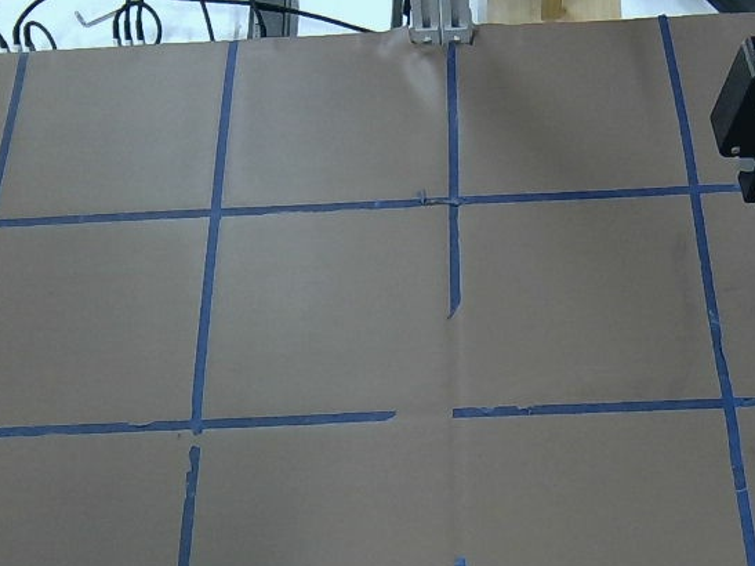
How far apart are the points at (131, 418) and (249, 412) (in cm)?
11.0
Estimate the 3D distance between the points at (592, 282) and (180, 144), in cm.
46.8
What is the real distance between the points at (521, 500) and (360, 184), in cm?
38.0
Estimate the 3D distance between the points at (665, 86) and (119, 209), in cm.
59.0
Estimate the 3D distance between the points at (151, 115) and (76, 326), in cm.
26.5
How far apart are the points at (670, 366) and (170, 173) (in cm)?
55.9
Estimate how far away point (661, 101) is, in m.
1.021
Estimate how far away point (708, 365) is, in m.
0.892
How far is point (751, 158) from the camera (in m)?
0.539
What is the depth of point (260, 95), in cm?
105.1
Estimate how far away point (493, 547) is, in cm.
83.3
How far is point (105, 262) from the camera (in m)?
0.982
